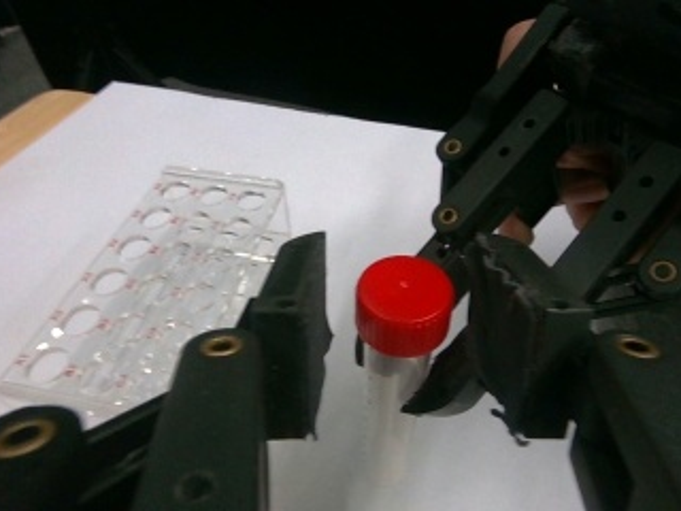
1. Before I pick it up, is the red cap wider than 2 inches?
No
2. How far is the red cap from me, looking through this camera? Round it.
4 inches
